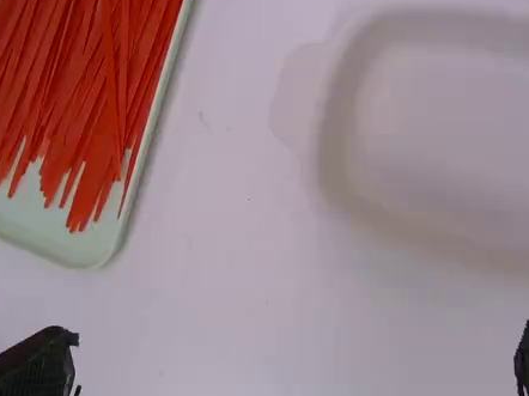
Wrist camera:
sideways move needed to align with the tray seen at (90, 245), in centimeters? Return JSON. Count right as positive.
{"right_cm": -14.9}

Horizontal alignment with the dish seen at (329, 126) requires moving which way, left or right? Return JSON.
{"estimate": "right"}

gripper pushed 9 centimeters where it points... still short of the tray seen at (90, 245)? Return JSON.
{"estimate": true}

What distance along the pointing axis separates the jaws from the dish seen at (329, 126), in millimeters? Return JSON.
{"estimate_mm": 214}

